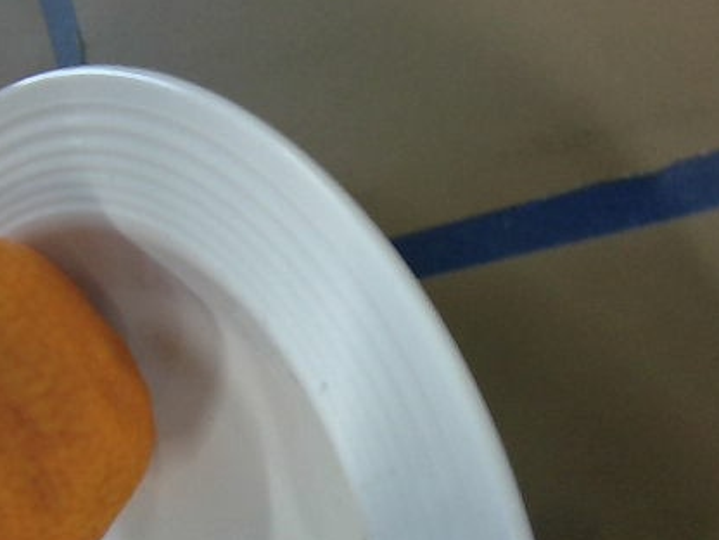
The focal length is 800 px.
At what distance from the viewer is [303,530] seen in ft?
0.583

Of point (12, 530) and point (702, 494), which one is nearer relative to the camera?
point (702, 494)

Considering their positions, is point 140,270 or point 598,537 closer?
point 598,537

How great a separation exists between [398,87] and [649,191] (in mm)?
54

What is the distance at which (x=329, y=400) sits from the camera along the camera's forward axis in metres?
0.146

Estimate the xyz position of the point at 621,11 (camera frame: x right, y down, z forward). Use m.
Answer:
(0.047, -0.047, 0.151)

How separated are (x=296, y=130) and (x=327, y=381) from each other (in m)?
0.062

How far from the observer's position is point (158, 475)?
0.196m

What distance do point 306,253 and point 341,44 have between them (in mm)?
50

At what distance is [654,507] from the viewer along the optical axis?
0.518ft

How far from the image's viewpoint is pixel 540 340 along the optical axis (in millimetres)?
164

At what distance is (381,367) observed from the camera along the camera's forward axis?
0.140 metres

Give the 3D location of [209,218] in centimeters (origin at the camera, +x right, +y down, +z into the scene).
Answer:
(-3.1, -1.1, 16.9)

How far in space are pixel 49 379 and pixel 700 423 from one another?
144 mm

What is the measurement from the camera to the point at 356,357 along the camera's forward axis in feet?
0.472

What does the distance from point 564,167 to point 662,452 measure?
0.058 meters

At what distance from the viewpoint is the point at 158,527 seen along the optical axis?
0.198 m

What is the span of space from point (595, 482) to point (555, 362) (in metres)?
0.026

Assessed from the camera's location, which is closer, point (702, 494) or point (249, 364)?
point (702, 494)

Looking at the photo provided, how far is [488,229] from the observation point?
0.165 m

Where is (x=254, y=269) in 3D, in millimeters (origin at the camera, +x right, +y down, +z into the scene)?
(-21, 0, 158)
